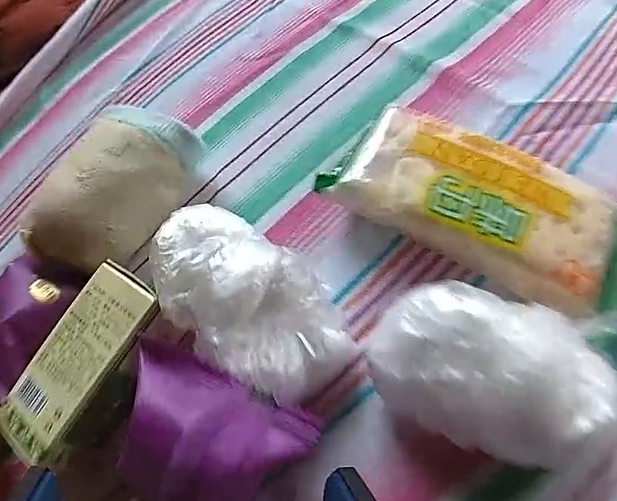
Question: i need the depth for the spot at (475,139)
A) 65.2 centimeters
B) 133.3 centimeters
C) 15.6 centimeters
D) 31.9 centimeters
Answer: C) 15.6 centimeters

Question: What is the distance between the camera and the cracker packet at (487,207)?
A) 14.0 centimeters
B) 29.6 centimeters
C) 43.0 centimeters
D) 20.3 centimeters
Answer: A) 14.0 centimeters

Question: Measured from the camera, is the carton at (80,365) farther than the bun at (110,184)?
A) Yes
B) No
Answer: B) No

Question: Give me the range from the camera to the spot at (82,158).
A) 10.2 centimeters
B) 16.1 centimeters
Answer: B) 16.1 centimeters

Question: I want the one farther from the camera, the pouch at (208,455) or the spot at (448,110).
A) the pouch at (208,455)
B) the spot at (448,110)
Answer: B) the spot at (448,110)

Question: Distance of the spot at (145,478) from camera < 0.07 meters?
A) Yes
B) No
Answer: B) No

